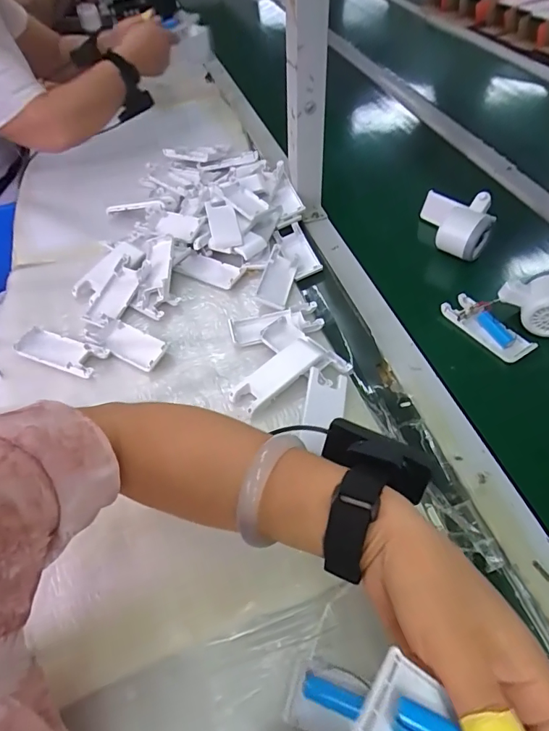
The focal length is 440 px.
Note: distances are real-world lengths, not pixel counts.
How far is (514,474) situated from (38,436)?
0.424 metres

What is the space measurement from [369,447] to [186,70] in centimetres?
105.0

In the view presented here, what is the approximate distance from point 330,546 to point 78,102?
815mm

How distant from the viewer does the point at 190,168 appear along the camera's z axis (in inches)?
29.18

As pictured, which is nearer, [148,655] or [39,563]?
[39,563]

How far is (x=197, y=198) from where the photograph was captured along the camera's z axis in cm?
63.9

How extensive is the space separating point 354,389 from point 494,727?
0.996 feet

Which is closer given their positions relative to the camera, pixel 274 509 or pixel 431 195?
pixel 274 509

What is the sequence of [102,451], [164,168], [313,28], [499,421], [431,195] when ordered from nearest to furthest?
[102,451], [499,421], [313,28], [431,195], [164,168]

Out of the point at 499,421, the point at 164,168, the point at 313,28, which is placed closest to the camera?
the point at 499,421

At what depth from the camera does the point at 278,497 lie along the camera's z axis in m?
0.259

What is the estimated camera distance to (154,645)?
318mm

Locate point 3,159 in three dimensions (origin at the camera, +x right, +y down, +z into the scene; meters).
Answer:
(-0.508, -0.387, 0.831)

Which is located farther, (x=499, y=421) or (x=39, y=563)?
(x=499, y=421)

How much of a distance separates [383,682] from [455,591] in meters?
0.050

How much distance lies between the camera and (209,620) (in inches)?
12.96

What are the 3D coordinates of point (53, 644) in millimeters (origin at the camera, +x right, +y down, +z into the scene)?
(-157, 198, 314)

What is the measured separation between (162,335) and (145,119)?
527mm

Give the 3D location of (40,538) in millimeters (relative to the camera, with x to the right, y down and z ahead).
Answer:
(-120, 89, 226)

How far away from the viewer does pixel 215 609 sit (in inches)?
13.14

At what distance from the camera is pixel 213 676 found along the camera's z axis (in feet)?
1.012

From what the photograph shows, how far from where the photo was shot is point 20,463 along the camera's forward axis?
0.230 metres

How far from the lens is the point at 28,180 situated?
77.4cm
